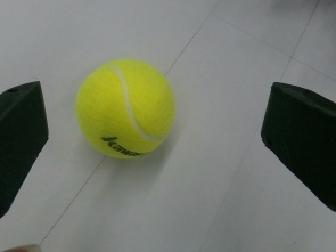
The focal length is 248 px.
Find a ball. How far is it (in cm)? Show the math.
Pixel: (125, 108)
Edge pixels: (125, 59), (125, 158)
Size in the image = 158 - 59 = 99 px
True size ≈ 6.1 cm
Distance from the camera = focal length × true size / size in the image = 248 × 6.1 / 99 = 15.3 cm
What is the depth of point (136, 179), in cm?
18.4
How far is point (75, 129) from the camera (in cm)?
19.5
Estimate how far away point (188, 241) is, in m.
0.170
